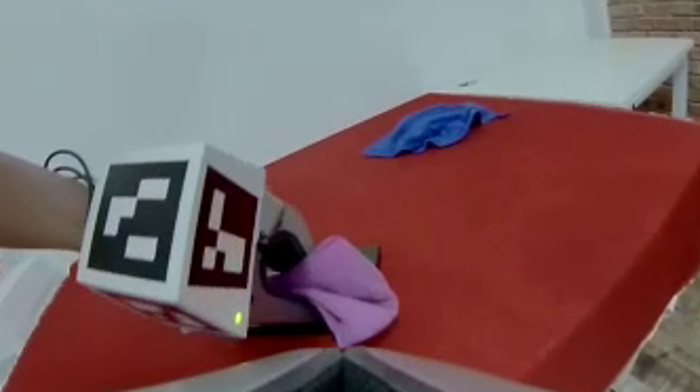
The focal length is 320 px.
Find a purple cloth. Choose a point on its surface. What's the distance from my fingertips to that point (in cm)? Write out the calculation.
Where the fingertips would meet: at (316, 341), depth ≈ 10.7 cm
Purple cloth: at (338, 281), depth ≈ 26.6 cm
Ahead = object depth - fingertip depth = 26.6 - 10.7 = 15.9 cm
Right of the fingertips ≈ 0.9 cm
Down from the fingertips ≈ 2.4 cm
Distance = √(ahead² + right² + down²) = √(15.9² + 0.9² + 2.4²) = 16.1 cm
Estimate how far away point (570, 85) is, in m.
0.687
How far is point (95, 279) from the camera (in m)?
0.121
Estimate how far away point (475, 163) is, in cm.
50.6
